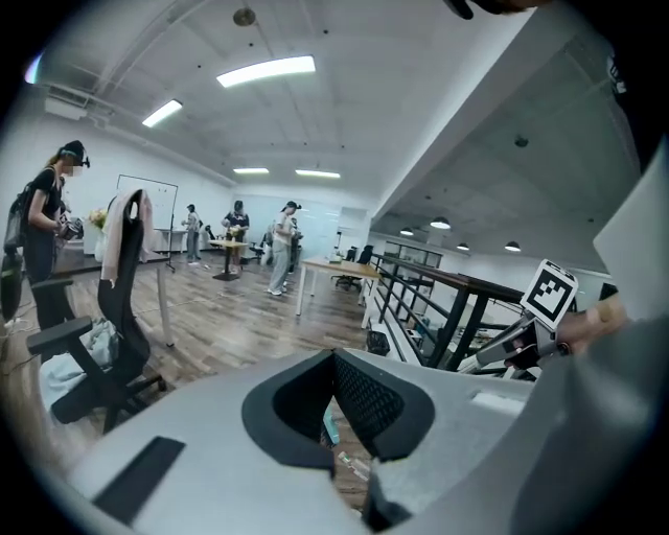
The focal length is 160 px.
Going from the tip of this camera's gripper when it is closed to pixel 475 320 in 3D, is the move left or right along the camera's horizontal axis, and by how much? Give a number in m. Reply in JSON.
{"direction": "right", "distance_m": 0.788}

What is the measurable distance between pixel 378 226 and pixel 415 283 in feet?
10.06

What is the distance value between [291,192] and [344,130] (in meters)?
2.74

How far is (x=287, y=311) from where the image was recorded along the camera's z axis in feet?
6.90

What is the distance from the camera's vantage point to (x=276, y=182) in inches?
194.85

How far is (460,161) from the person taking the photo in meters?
2.46

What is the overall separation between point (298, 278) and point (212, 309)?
7.946 ft

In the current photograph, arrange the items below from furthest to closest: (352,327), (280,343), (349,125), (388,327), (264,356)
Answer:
1. (349,125)
2. (352,327)
3. (388,327)
4. (280,343)
5. (264,356)

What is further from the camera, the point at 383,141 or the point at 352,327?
the point at 383,141

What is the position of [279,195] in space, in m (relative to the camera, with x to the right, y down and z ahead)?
(-1.855, -2.541, 5.038)

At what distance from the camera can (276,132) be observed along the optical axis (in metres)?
3.16

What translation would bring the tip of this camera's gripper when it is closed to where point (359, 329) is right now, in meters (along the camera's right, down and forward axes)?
(0.333, 0.748, 1.870)

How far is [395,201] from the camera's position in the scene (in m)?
2.92

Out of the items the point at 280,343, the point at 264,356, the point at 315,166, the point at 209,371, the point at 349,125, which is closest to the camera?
the point at 209,371

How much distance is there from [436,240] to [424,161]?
5.94m

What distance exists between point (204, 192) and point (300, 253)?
3.90 m

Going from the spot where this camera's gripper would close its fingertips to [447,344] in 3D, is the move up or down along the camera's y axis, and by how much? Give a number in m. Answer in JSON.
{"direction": "down", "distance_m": 0.362}

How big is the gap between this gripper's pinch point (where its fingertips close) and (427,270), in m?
1.23

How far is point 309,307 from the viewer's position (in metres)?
2.38

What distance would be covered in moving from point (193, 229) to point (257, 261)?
2.18m

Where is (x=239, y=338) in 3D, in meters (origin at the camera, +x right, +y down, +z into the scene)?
(-0.901, 0.671, 1.327)

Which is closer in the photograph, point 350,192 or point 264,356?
point 264,356

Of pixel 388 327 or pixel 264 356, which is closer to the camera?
pixel 264 356

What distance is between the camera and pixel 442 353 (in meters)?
0.72

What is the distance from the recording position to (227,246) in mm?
2545

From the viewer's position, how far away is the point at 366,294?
334.9 cm

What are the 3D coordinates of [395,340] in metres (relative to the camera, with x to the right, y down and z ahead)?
(0.610, 0.697, 1.403)
